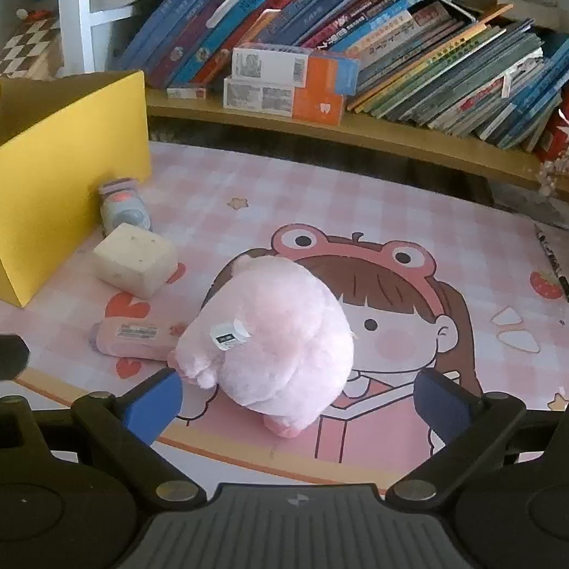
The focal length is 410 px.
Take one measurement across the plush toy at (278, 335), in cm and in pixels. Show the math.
Physical size ~ 6.9 cm
Endpoints: (235, 402), (317, 277)
Size in pixels = sqrt((317 - 235)**2 + (402 - 277)**2) = 149 px
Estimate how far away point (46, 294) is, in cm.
27.2
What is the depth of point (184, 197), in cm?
38.2
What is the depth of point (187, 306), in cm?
27.9
